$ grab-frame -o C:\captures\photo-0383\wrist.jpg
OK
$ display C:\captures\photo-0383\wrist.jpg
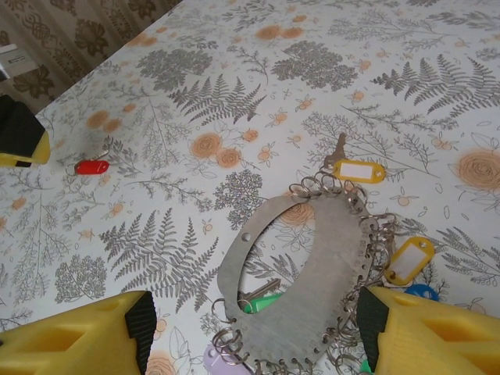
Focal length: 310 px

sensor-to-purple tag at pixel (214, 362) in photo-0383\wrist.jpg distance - 24.2 centimeters
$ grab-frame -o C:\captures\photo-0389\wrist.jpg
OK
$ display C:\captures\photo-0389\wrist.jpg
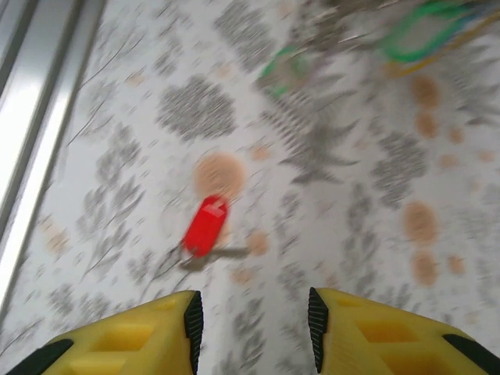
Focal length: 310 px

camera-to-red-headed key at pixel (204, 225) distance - 22.3 centimeters
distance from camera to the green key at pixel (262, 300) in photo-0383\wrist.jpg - 25.9 centimeters
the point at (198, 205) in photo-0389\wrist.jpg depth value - 23.0 centimeters
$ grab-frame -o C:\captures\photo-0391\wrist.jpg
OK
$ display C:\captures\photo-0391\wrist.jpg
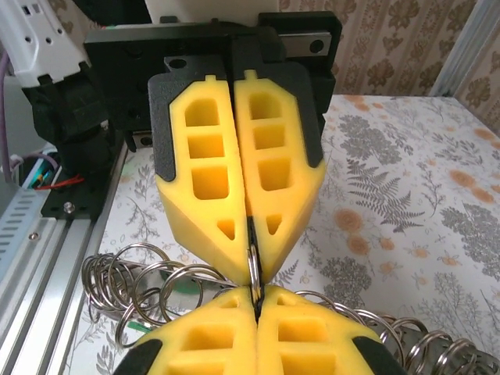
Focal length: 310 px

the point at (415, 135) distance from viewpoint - 58.6 centimeters
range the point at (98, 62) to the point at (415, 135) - 60.5 centimeters
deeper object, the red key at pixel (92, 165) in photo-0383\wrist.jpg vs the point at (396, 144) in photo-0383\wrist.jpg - the red key at pixel (92, 165) in photo-0383\wrist.jpg
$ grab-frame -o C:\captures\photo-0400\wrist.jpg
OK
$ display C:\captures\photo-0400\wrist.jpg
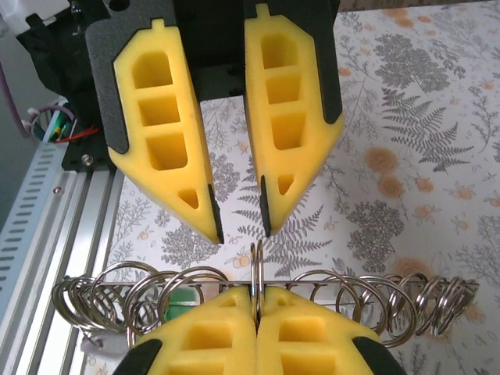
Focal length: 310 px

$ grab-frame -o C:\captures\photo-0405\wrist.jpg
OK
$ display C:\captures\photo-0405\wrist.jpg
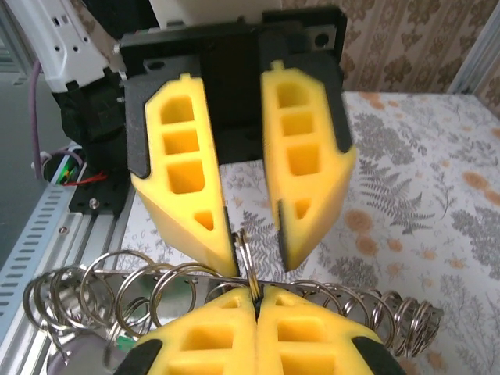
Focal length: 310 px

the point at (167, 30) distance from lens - 11.9 centimeters
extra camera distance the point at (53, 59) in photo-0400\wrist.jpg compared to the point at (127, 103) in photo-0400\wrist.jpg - 23.0 centimeters
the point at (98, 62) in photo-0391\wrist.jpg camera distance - 11.1 centimeters
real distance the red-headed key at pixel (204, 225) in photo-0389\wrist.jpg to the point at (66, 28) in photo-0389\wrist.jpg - 18.5 centimeters
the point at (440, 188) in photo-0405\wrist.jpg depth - 48.6 centimeters
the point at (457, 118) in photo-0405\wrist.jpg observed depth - 62.8 centimeters
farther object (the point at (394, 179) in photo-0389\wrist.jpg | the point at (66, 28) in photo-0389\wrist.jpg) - the point at (394, 179) in photo-0389\wrist.jpg
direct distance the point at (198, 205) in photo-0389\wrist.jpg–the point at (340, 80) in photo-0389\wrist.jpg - 18.6 centimeters
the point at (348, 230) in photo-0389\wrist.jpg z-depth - 26.2 centimeters
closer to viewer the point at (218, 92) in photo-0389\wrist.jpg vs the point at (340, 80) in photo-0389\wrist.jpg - the point at (218, 92) in photo-0389\wrist.jpg
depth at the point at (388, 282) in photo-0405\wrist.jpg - 37.0 centimeters
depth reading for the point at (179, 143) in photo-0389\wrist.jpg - 23.6 centimeters
